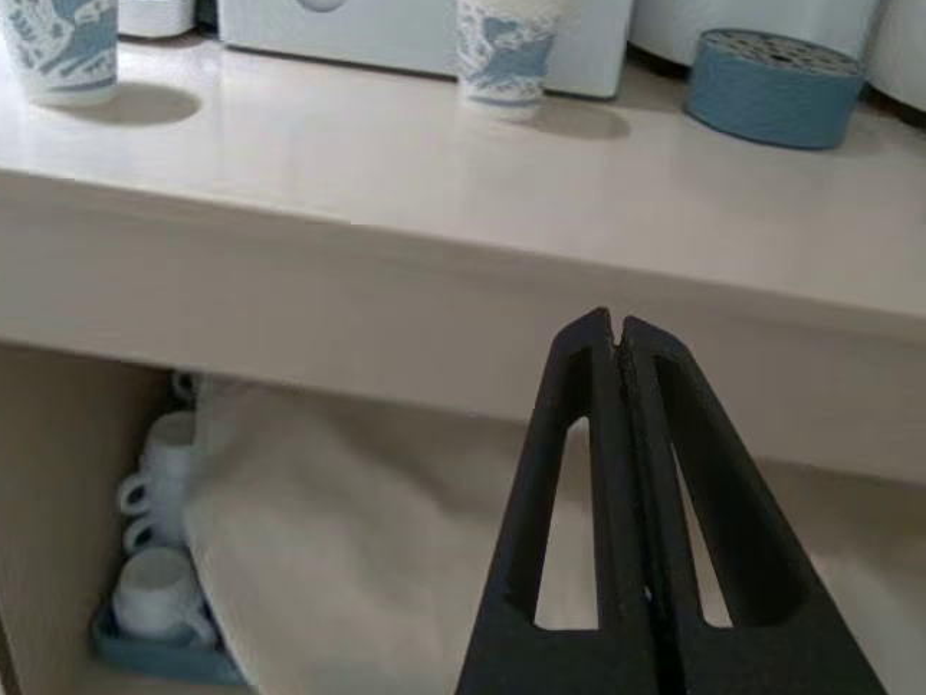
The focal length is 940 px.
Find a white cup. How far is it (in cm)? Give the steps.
Position in the image: (161, 609)
Edge pixels: (162, 641), (172, 548)
Size in pixels = √((172 − 162)² + (641 − 548)²) = 94 px
Real size ≈ 7.6 cm
Distance from the camera = focal length × real size / size in pixels = 940 × 7.6 / 94 = 76.0 cm
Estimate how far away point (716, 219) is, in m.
0.516
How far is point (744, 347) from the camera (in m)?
0.472
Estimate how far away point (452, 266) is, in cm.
45.8
